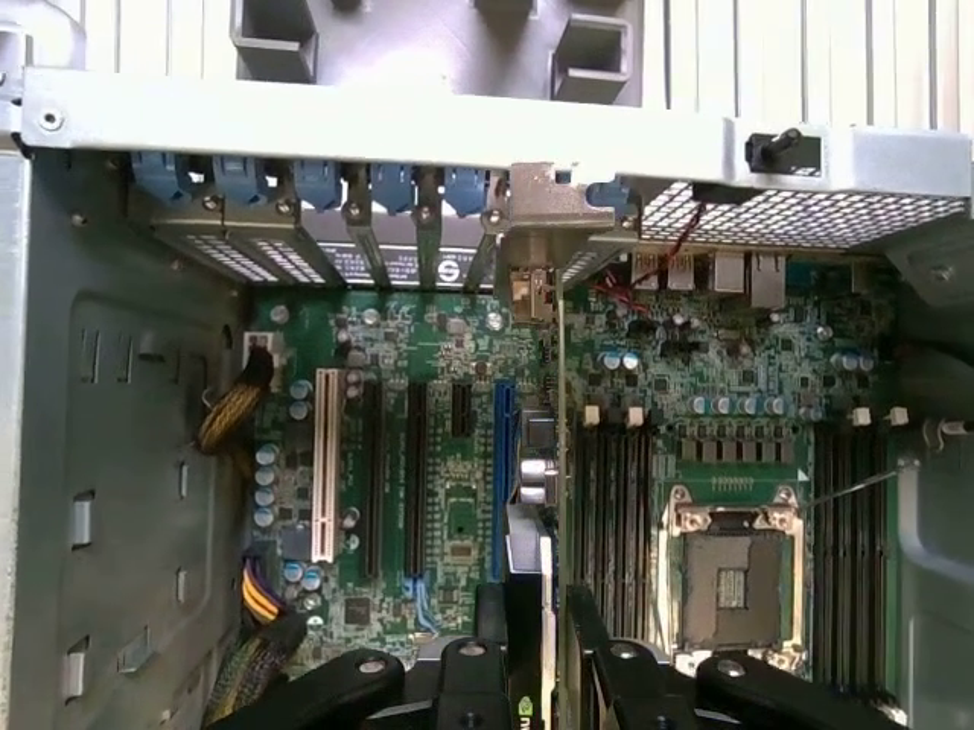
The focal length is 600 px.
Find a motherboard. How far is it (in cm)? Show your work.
Location: (407, 418)
Opposite edges: (255, 480), (862, 471)
Span in pixels = √((862 − 255)² + (480 − 471)²) = 607 px
Real span ≈ 29.6 cm
Distance from the camera = focal length × real span ÷ span in pixels = 600 × 29.6 ÷ 607 = 29.3 cm
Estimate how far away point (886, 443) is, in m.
0.305
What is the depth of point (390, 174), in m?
0.162
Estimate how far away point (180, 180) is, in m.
0.161
